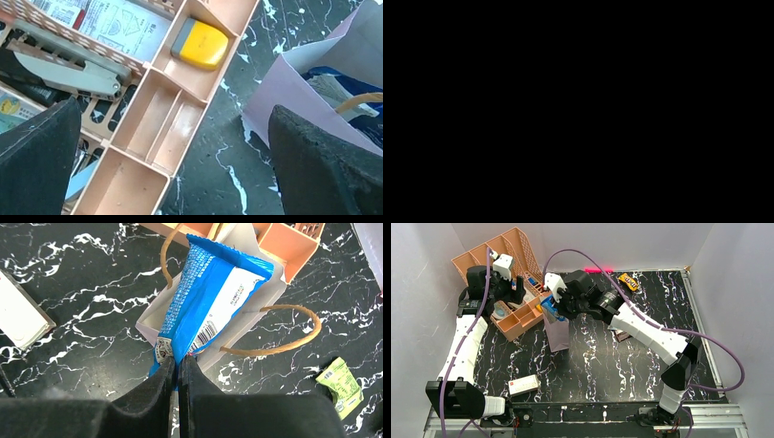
range to the paper bag near <355, 49> from gripper tips	187 millimeters
